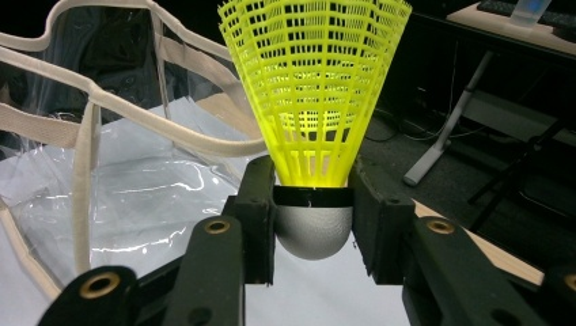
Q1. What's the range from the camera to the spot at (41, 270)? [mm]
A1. ~286 millimeters

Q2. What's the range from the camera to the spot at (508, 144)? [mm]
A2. ~1671 millimeters

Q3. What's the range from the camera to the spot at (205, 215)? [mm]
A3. ~367 millimeters

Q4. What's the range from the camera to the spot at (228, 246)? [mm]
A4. ~63 millimeters

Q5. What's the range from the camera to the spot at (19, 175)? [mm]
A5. ~369 millimeters

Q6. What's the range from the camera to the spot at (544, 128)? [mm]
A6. ~1216 millimeters

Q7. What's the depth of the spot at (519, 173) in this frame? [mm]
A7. ~851 millimeters

